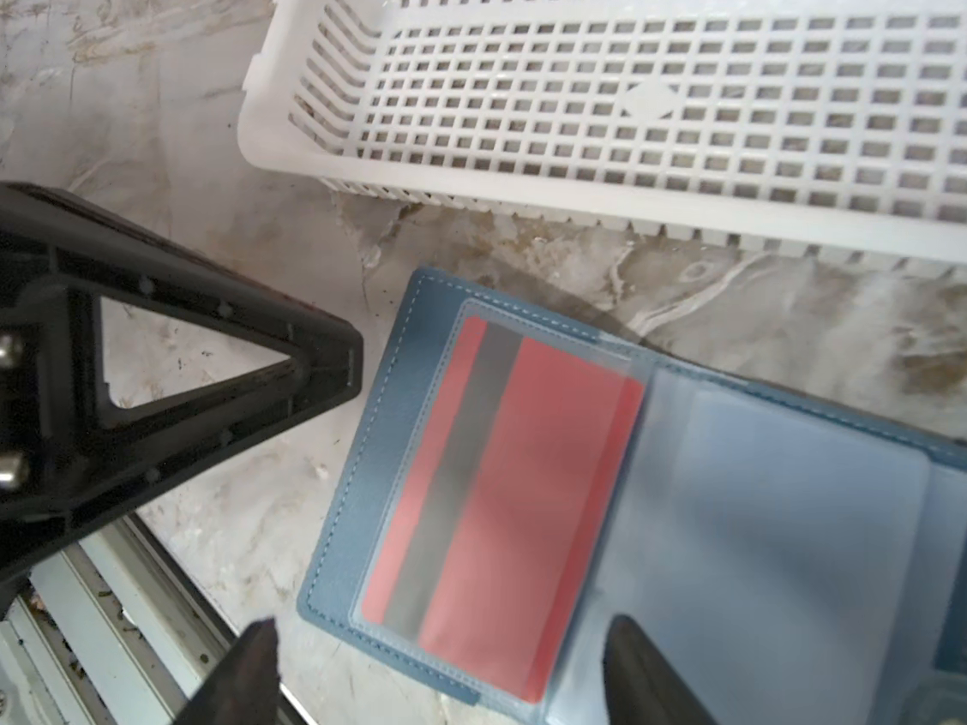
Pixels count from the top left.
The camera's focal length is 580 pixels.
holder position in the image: [789, 523]
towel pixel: not in view
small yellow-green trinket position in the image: not visible
